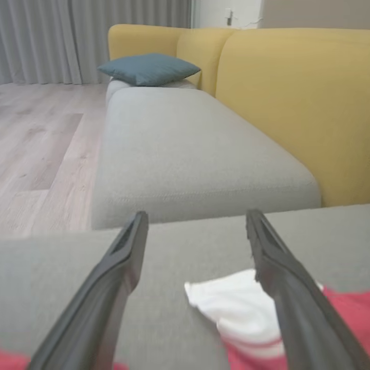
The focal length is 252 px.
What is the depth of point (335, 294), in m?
0.28
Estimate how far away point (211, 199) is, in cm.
54.9
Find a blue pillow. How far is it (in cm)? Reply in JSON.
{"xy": [148, 68], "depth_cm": 145.0}
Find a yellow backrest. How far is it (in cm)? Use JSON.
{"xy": [349, 103], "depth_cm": 58.7}
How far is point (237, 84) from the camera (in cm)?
117.7
